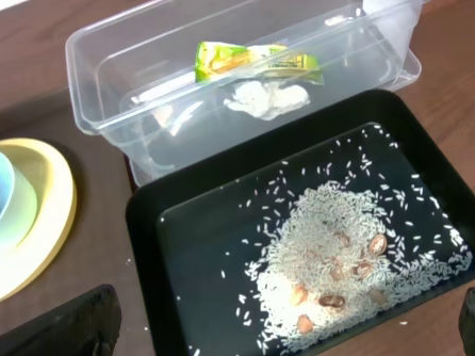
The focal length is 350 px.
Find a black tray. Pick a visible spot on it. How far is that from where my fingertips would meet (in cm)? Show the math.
Where the fingertips would meet: at (284, 317), depth ≈ 9.5 cm
Black tray: at (195, 197), depth ≈ 33.7 cm
Ahead = object depth − fingertip depth = 33.7 − 9.5 = 24.2 cm
Right of the fingertips ≈ -8.7 cm
Down from the fingertips ≈ -2.8 cm
Distance = √(ahead² + right² + down²) = √(24.2² + (-8.7)² + (-2.8)²) = 25.9 cm
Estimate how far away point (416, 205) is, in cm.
30.6
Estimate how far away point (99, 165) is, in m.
0.37
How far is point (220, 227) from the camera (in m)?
0.32
